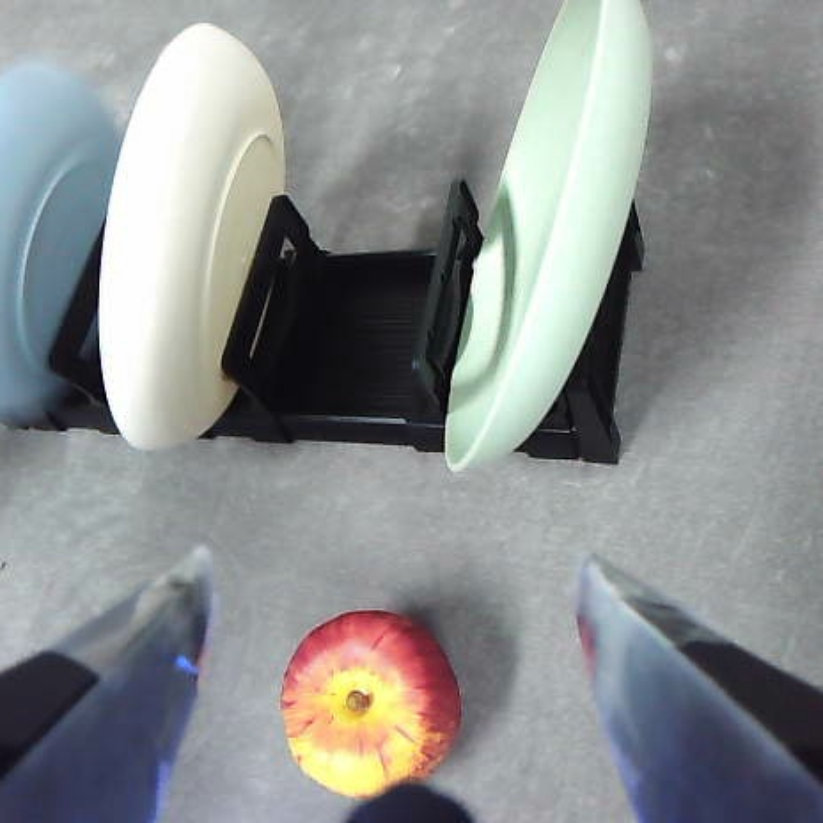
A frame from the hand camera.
Which side edge, right or left, could the sage-green plate at x=566, y=190 reach only after the longer sideways trip?
=> left
To approach the sage-green plate at x=566, y=190, should a gripper at the image's centre head left or right in the picture?
=> right
